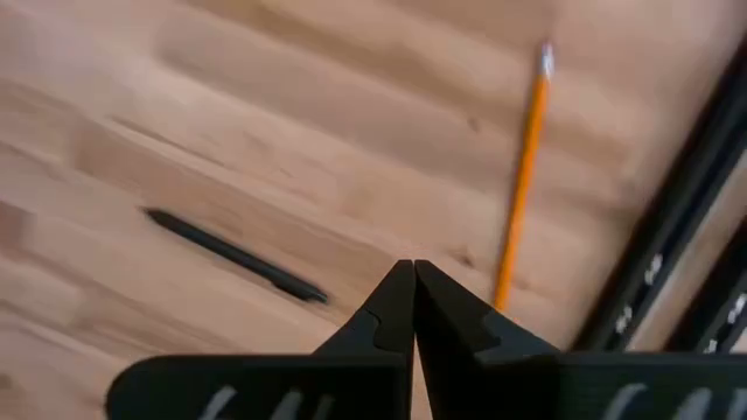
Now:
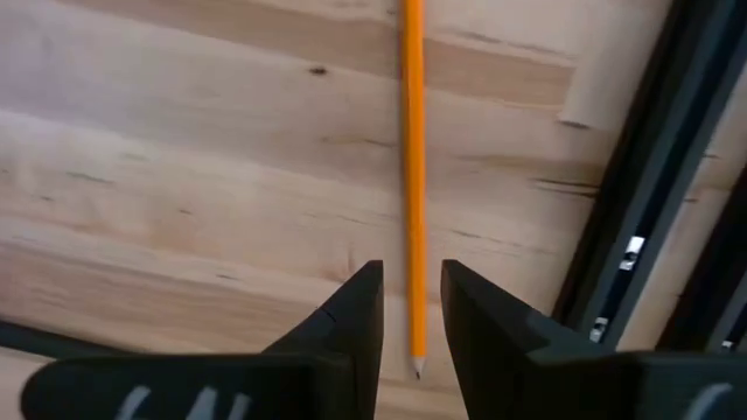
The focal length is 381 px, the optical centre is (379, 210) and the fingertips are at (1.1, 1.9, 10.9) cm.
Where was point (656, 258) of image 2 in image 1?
[666, 281]
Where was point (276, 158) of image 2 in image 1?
[430, 170]
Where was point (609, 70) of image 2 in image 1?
[654, 150]
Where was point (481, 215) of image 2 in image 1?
[556, 229]
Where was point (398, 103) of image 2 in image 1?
[515, 156]
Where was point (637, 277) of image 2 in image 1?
[653, 291]
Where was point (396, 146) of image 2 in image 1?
[509, 179]
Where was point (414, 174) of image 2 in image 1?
[519, 200]
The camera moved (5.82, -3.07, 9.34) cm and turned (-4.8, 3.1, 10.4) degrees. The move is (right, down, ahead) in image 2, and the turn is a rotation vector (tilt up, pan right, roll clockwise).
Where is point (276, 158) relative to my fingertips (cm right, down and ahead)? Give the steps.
In image 1: (430, 170)
Lens distortion: small
Without the rotation = (430, 170) rotated by (4.8, -3.1, -10.4) degrees = (399, 131)
Shift in x = 399 − 276 = 123 px
Pixels from centre = 399 − 379 = 20 px
Depth = (focal length × move right − pixels from centre × move ahead) ÷ shift = (381 × 5.82 − 20 × 9.34) ÷ 123 = (2217.42 − 186.8) ÷ 123 = 2030.62 ÷ 123 = 16.5 cm
Right of the camera = (x − centre x) × depth ÷ focal length = (276 − 379) × 16.5 ÷ 381 = -4.5 cm
Down from the camera = (y − centre y) × depth ÷ focal length = (158 − 210) × 16.5 ÷ 381 = -2.3 cm
From the fingertips = (right, down, depth) − fingertips = (-4.5, -2.3, 16.5) − (1.1, 1.9, 10.9) = (-5.6, -4.2, 5.6) cm
Would the fingertips close on that exact spot? no
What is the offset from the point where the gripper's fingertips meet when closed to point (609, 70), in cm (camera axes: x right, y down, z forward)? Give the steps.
In image 1: (654, 150)
Lens distortion: small
Without the rotation = (654, 150) rotated by (4.8, -3.1, -10.4) degrees = (612, 73)
Shift in x = 612 − 609 = 3 px, too small to triangulate
Estimated depth ≈ 15.3 cm
Right of the camera = (x − centre x) × depth ÷ focal length = (609 − 379) × 15.3 ÷ 381 = 9.2 cm
Down from the camera = (y − centre y) × depth ÷ focal length = (70 − 210) × 15.3 ÷ 381 = -5.6 cm
From the fingertips = (right, down, depth) − fingertips = (9.2, -5.6, 15.3) − (1.1, 1.9, 10.9) = (8.1, -7.5, 4.4) cm
Would the fingertips close on that exact spot? no
